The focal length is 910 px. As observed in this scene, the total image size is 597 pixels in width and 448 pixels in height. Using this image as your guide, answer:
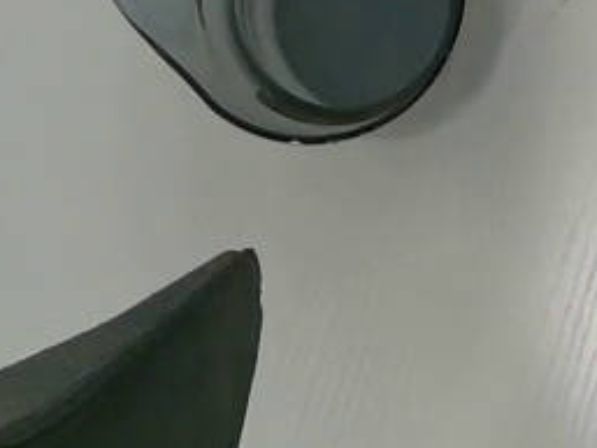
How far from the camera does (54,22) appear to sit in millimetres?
354

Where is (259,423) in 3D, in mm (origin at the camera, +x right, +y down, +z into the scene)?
(-14, 77, 365)

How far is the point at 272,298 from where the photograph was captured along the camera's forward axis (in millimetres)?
355

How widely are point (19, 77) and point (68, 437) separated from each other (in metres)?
0.295

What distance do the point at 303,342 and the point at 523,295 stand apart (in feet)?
0.281

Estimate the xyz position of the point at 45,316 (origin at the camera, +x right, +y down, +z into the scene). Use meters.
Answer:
(-0.095, 0.035, 0.377)

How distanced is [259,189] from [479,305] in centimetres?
9.3

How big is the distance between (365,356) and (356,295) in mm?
24

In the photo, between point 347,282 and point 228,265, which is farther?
point 347,282

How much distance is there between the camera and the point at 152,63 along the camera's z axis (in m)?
0.349

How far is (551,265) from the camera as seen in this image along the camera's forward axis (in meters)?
0.327

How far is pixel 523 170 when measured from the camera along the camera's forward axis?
0.324m

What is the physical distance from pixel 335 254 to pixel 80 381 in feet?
0.822

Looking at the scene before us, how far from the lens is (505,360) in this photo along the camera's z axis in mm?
338

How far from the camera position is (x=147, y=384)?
10.7cm

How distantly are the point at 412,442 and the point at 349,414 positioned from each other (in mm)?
26

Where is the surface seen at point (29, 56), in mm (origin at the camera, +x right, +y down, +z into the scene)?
(-98, -63, 359)

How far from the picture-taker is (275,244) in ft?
1.150

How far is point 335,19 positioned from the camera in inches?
12.85
